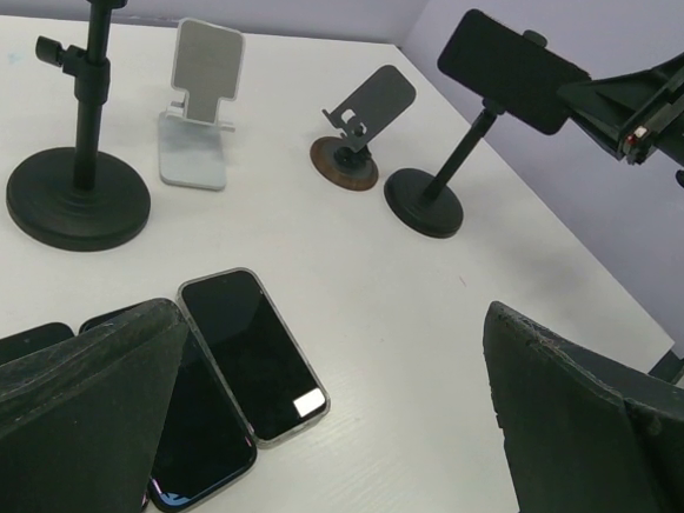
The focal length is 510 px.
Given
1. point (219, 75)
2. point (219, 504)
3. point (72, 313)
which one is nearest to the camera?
point (219, 504)

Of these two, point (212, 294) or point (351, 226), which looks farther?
point (351, 226)

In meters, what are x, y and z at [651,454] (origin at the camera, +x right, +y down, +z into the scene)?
(0.039, 0.025, 0.064)

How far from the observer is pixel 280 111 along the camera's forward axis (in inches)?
26.27

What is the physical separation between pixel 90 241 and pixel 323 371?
222 mm

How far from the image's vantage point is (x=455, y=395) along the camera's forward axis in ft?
1.611

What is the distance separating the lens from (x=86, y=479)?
0.320 feet

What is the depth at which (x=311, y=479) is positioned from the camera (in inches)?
15.03

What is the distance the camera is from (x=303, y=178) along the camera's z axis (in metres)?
0.599

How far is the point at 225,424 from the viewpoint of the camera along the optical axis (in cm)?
37.1

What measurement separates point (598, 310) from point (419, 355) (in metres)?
0.336

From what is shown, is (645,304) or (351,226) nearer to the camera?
(351,226)

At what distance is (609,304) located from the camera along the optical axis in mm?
716

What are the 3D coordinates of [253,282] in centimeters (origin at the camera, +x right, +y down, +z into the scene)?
(-8.0, 2.4, 46.1)

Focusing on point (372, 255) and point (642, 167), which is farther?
point (642, 167)

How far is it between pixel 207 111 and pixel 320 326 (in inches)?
9.57

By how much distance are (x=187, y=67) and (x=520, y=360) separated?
1.531 feet

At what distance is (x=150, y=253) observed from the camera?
0.446 meters

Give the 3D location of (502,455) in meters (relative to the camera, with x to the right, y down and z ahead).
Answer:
(0.148, 0.185, 0.471)

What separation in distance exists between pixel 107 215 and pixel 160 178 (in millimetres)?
83

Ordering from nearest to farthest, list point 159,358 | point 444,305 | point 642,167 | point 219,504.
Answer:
1. point 159,358
2. point 219,504
3. point 444,305
4. point 642,167

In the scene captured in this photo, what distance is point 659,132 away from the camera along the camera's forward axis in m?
0.442

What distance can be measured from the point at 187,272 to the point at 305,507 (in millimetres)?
216
